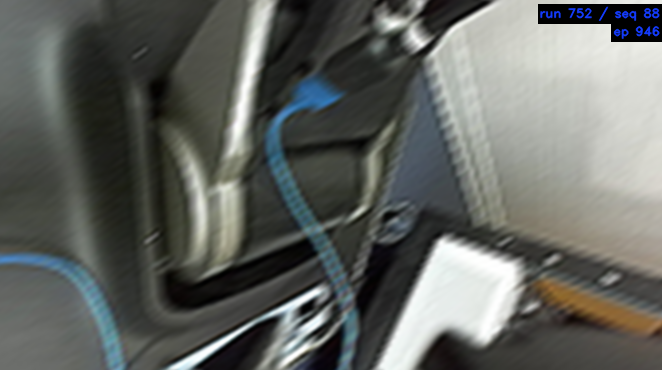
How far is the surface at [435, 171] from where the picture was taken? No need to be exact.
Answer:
1.5 metres
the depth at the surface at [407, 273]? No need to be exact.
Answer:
1.1 metres
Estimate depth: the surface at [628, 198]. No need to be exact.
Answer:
1.3 metres
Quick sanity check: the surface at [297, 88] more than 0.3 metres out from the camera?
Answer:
no
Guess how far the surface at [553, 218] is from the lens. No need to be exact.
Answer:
1.7 metres
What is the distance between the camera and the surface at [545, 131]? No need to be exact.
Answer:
1.2 metres
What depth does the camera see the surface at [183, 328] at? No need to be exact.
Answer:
0.3 metres
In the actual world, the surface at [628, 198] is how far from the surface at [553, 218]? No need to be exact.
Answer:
0.4 metres
